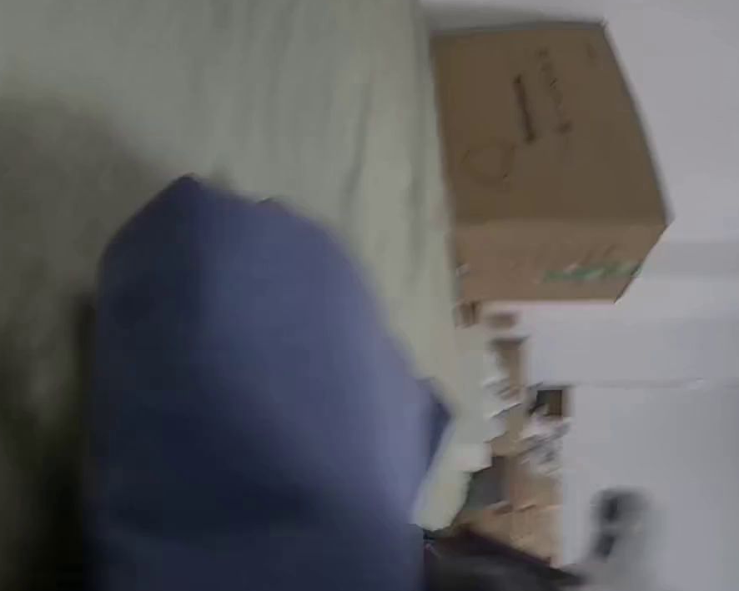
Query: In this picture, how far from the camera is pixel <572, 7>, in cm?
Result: 104
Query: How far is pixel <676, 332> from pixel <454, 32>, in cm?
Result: 265
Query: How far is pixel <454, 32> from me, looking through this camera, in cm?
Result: 117
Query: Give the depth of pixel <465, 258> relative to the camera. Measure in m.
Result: 1.15
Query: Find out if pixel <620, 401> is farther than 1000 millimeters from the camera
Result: yes
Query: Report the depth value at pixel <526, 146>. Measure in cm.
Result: 102
